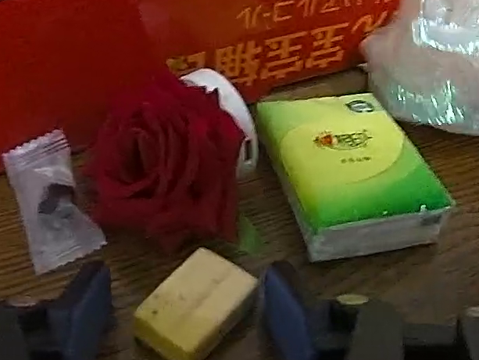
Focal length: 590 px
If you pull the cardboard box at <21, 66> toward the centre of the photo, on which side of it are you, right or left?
right
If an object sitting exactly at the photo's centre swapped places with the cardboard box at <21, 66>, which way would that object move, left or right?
left
